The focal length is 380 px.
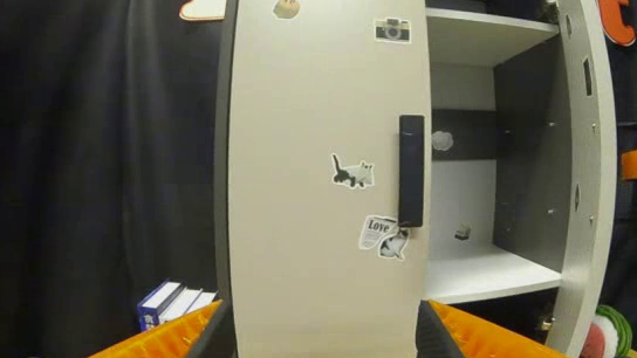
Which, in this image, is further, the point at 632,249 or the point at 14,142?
the point at 632,249

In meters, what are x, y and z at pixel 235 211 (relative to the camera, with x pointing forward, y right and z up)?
(0.442, -0.099, -0.045)

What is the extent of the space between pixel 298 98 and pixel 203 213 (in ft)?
1.933

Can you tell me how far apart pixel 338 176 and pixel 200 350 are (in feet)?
1.130

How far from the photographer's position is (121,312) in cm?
83.5

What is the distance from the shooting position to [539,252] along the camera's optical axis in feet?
1.878

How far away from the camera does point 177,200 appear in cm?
90.7

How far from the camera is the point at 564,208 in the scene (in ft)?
1.606

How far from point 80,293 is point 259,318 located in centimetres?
53.1

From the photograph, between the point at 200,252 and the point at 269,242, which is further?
the point at 200,252

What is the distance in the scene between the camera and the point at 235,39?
0.429 meters

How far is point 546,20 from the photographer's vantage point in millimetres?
475

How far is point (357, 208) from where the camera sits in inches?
17.59

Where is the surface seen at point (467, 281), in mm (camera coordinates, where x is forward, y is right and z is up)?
(541, 233, -189)

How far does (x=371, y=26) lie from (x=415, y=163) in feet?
0.671

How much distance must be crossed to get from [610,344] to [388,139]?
715 millimetres

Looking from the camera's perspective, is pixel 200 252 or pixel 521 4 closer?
pixel 521 4

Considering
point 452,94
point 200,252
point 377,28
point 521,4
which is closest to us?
point 377,28

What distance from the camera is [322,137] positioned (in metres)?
0.440

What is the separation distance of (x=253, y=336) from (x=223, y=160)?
0.265 metres

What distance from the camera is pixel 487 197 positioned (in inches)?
30.46

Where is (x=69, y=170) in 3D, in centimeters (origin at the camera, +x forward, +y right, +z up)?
(68.2, -53.7, 0.7)

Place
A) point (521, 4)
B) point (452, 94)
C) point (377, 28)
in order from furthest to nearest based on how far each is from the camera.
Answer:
point (452, 94), point (521, 4), point (377, 28)
